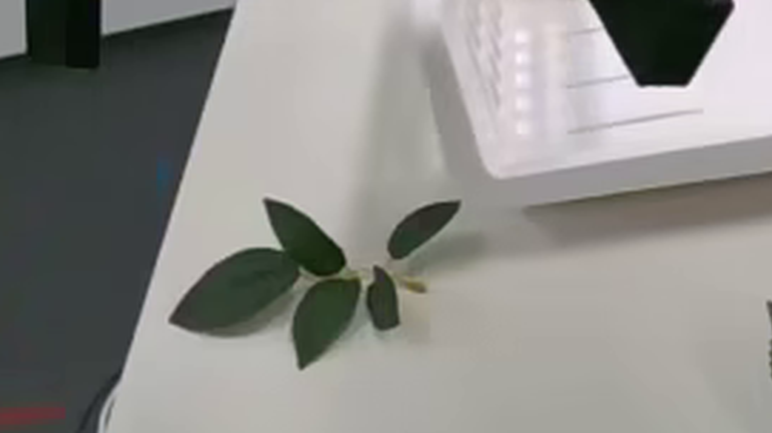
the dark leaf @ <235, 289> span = 6.6 cm
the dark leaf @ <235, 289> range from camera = 59.1 cm
